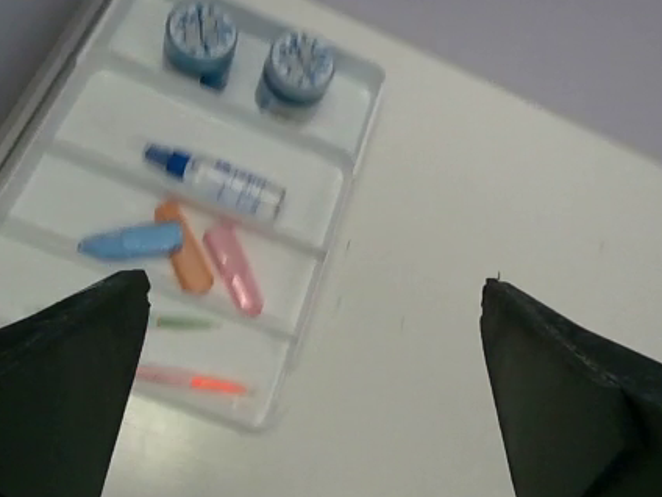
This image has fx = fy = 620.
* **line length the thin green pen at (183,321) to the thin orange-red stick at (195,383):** 2.1in
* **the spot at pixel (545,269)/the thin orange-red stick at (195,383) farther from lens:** the spot at pixel (545,269)
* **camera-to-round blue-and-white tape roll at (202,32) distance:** 20.9in
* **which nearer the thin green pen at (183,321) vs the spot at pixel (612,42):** the thin green pen at (183,321)
